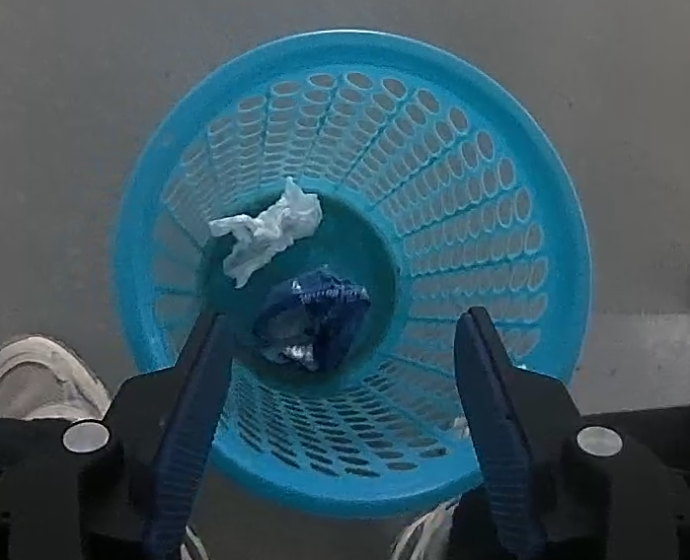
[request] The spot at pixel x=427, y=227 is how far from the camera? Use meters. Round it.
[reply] 0.49 m
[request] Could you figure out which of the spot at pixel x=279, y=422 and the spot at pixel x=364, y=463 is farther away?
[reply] the spot at pixel x=279, y=422
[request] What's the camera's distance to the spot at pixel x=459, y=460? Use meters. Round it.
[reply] 0.33 m
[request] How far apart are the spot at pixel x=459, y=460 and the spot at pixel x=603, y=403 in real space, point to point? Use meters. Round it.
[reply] 0.36 m
